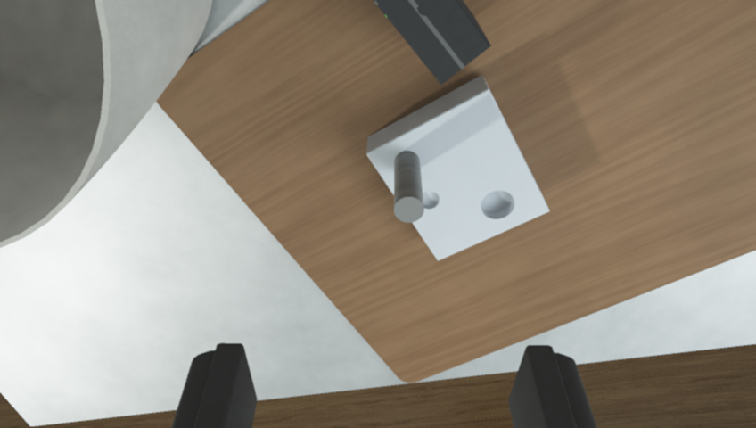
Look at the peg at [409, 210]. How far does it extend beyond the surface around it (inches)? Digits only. 1.7
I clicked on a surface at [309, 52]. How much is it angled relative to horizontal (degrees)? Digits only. 0
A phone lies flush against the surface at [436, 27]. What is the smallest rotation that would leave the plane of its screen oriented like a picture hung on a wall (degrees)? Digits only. 90
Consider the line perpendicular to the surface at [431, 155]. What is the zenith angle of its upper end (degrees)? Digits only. 0
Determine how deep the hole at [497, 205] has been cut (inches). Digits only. 0.3
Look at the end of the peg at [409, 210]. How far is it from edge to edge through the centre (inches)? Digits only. 0.5
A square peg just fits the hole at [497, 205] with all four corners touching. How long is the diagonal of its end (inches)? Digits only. 0.7
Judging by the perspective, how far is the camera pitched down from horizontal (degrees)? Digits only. 57
